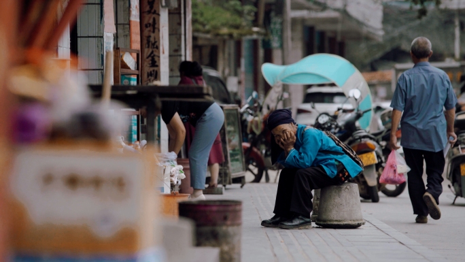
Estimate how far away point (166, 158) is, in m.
15.147
